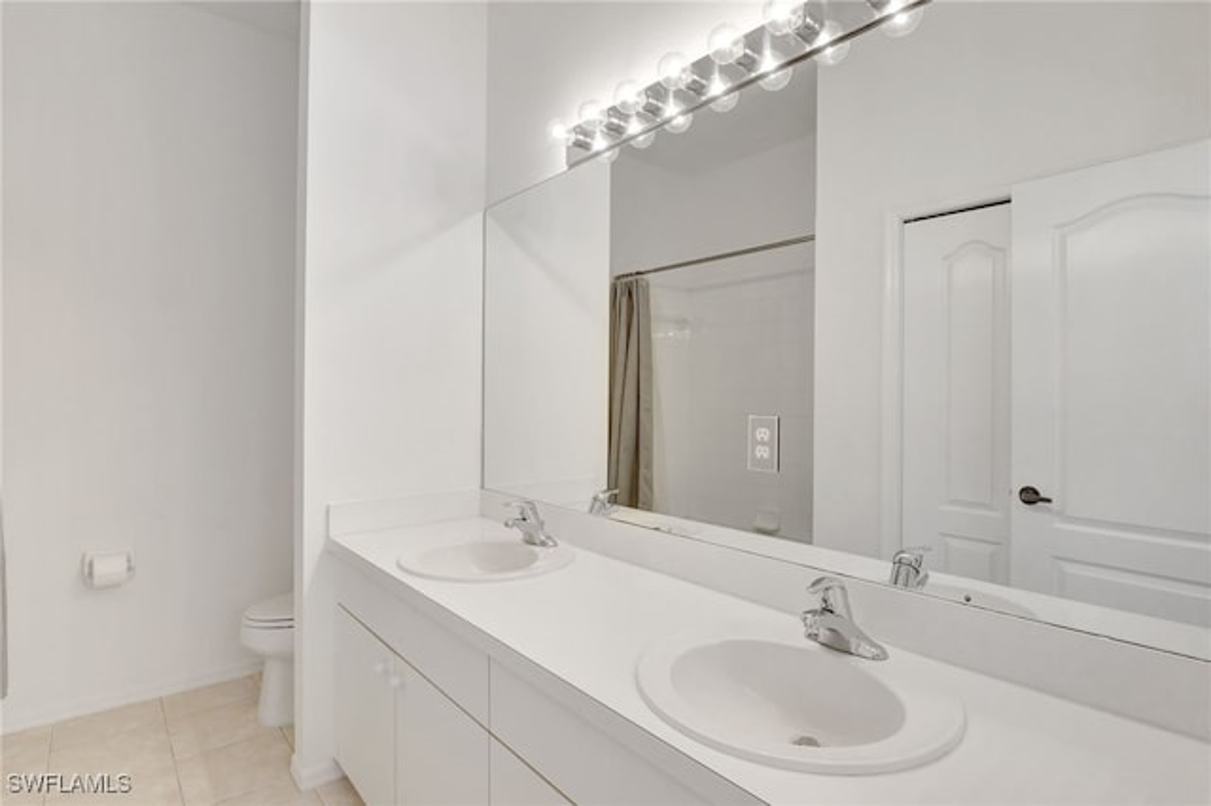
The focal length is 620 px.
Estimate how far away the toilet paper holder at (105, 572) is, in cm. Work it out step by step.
Edges: (81, 570), (134, 570)
Real size ≈ 19.3 cm
Apparent size = 134 − 81 = 53 px
Distance from the camera = focal length × real size ÷ apparent size = 620 × 19.3 ÷ 53 = 225.8 cm
